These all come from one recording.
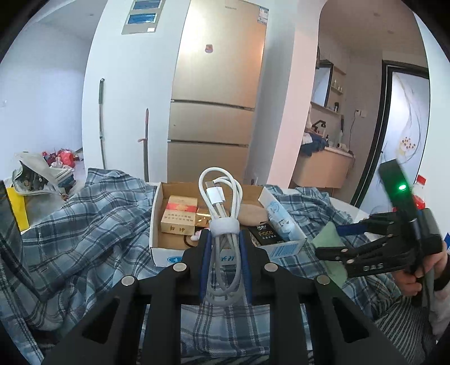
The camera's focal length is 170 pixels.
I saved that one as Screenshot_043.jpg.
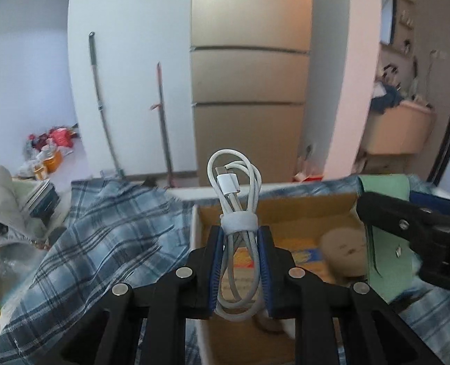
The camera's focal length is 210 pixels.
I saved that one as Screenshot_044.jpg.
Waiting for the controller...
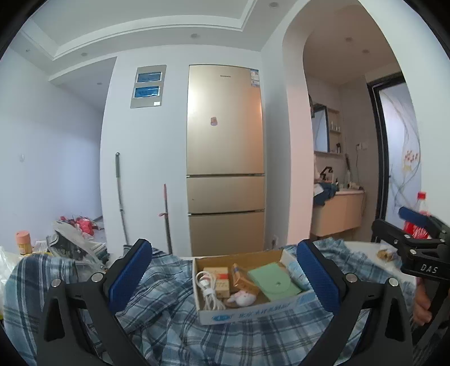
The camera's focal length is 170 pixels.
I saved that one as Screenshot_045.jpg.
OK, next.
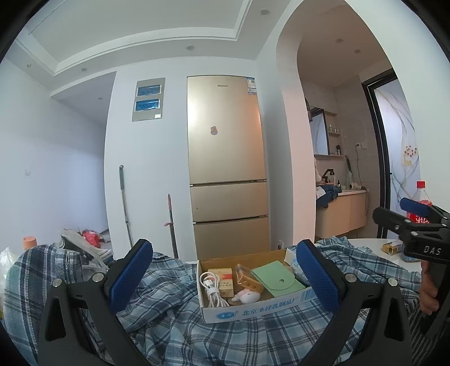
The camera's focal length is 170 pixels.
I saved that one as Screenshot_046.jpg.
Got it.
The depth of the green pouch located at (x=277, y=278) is 29.0 centimetres.
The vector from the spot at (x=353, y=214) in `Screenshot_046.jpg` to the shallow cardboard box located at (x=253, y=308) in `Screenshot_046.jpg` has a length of 172.8 centimetres.
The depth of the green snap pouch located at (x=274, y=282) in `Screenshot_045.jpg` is 28.4 centimetres.
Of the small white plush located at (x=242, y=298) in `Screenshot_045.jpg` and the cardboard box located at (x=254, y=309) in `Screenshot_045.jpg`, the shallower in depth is the cardboard box.
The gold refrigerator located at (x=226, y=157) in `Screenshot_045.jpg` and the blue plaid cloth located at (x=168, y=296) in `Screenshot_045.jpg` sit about 94.1 centimetres from each other.
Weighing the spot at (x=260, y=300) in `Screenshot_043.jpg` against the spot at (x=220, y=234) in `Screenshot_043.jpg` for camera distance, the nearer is the spot at (x=260, y=300) in `Screenshot_043.jpg`.
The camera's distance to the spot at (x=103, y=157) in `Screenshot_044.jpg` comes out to 149.9 centimetres.
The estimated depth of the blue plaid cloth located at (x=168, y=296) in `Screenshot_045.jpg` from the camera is 26.3 centimetres.
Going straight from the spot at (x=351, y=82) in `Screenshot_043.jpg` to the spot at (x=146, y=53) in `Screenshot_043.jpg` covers 233.1 centimetres.
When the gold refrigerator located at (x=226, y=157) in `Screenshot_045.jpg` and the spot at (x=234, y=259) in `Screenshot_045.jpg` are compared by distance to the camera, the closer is the spot at (x=234, y=259) in `Screenshot_045.jpg`.
